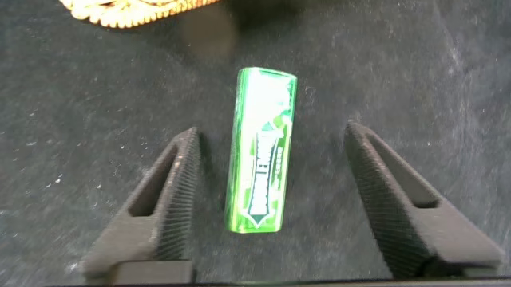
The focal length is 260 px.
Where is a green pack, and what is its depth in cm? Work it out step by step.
Location: (267, 86)
Edges: (251, 232), (268, 69)
Size in the image = √((268 − 251)² + (232 − 69)²) = 164 px
Physical size ≈ 7.3 cm
Depth = focal length × physical size / size in the image = 260 × 7.3 / 164 = 11.6 cm
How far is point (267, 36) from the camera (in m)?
0.142
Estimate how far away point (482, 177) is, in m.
0.211
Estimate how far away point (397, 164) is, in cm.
8.4
